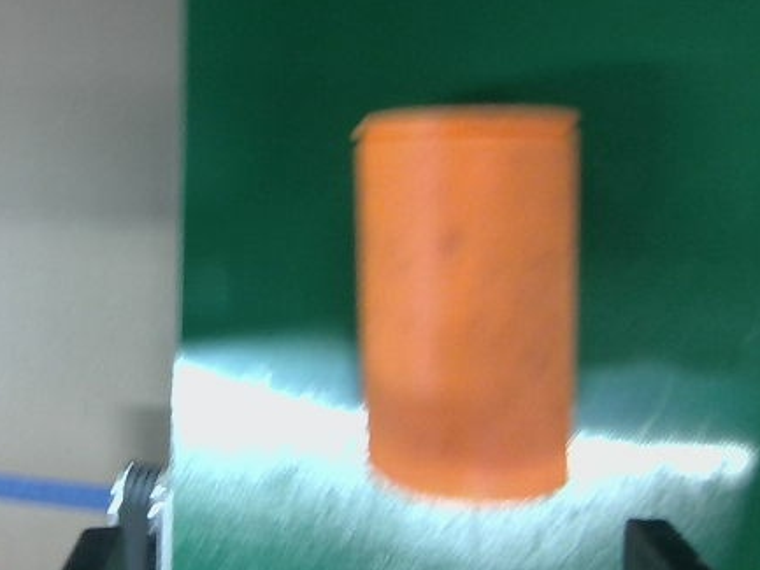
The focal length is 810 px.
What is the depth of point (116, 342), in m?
0.287
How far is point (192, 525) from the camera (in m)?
0.213
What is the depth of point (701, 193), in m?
0.186
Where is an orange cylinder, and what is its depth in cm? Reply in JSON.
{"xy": [466, 190], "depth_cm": 16.2}
